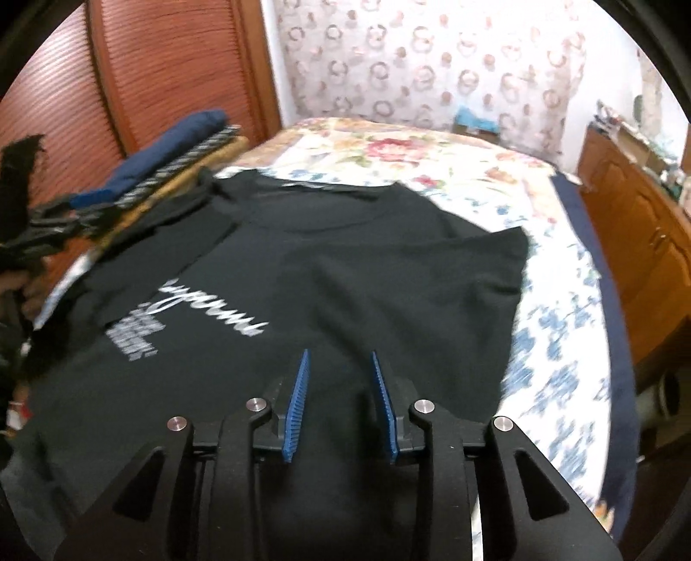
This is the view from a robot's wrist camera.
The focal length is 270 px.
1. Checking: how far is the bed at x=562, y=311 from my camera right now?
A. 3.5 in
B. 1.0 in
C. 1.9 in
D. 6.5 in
D.
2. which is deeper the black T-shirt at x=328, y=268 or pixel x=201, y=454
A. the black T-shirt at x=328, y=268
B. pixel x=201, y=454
A.
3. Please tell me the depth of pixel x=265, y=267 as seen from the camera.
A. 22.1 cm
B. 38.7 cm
A.
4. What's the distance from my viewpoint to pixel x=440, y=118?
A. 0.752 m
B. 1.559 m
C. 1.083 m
B.
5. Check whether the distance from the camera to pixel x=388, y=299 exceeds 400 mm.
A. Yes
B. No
B.
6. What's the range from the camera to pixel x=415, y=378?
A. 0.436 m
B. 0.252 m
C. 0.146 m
C.
